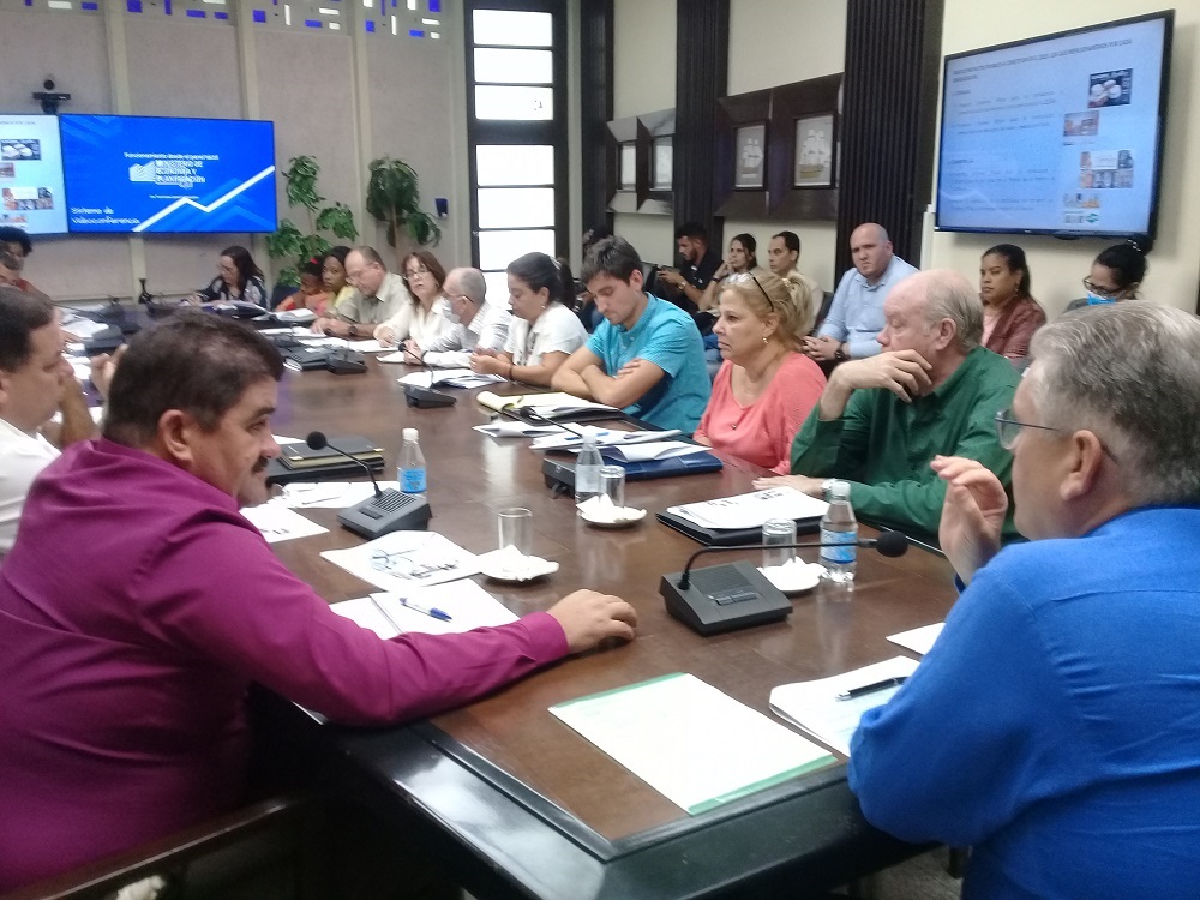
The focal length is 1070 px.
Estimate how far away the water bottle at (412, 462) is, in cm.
230.6
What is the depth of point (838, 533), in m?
1.828
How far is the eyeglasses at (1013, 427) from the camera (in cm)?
112.7
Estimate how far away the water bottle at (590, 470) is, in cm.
230.4
